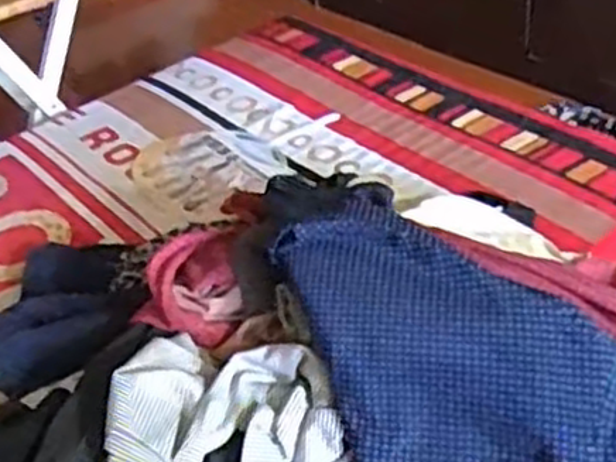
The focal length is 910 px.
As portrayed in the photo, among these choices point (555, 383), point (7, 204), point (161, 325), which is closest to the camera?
point (555, 383)

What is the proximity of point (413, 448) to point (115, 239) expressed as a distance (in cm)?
58.3

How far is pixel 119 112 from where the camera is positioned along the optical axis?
1437 millimetres

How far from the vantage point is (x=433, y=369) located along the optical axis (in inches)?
28.22

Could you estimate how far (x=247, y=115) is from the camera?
56.28 inches

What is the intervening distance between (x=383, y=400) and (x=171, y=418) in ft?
0.57

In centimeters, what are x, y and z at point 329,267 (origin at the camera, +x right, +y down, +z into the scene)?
(1.6, 2.9, 74.3)

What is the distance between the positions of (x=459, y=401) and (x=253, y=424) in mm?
165

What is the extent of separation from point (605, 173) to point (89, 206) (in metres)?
0.69

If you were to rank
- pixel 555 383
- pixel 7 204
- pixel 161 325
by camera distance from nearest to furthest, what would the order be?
pixel 555 383, pixel 161 325, pixel 7 204

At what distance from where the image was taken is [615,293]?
888mm

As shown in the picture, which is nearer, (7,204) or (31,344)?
(31,344)

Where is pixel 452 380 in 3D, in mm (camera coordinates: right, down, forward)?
(107, 112, 714)

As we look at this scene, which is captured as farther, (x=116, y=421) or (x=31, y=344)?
(x=31, y=344)

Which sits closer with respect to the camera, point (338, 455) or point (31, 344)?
point (338, 455)

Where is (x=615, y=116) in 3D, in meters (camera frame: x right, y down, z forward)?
(0.761, -0.290, 2.350)

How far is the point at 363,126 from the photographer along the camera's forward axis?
4.510 feet

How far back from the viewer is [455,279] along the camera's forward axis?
72.4 cm

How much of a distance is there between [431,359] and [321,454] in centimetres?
11.6

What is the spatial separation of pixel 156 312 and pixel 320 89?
0.65m

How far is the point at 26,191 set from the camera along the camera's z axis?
4.200 feet

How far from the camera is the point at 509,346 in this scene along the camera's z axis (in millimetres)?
707

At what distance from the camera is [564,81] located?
242.3 centimetres
